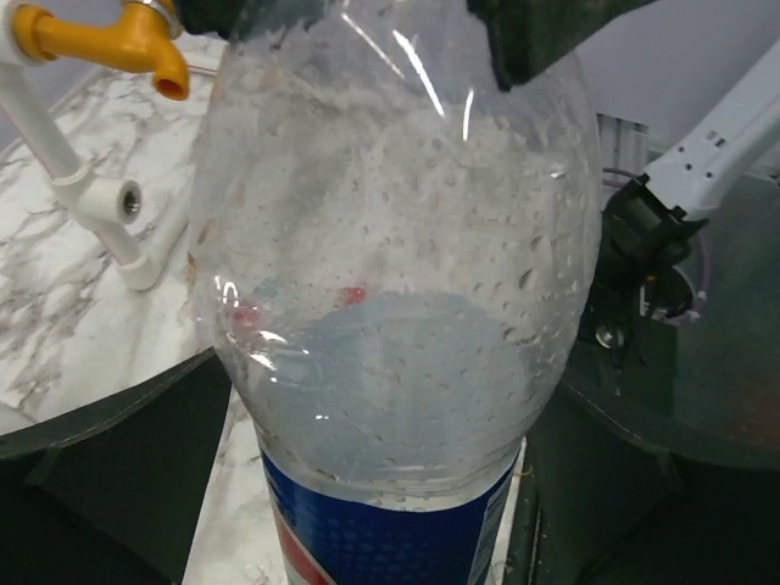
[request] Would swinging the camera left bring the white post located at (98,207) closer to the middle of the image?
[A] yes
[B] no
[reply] A
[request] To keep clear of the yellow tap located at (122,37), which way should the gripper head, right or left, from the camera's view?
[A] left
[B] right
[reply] B
